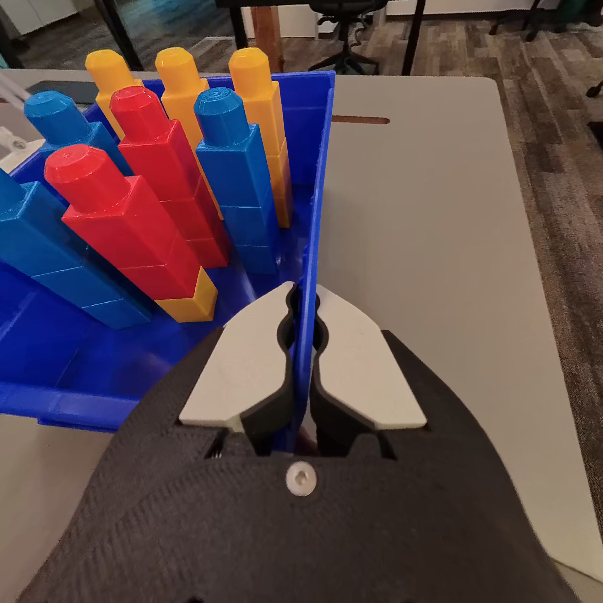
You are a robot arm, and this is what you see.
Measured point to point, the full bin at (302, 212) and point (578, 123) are 263 centimeters apart.
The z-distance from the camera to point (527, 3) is 275 centimeters.
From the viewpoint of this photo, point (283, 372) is 8 centimeters away.
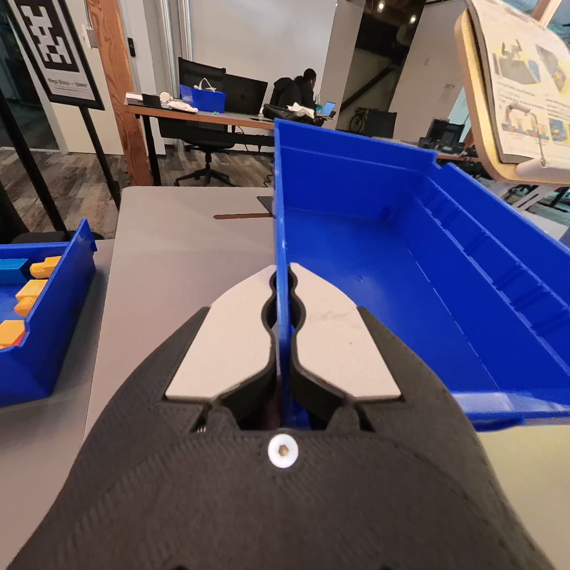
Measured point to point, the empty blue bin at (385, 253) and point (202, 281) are 23 centimeters apart.
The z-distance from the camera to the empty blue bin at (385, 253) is 30 centimeters.
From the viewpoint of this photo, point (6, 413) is 26 centimeters away.
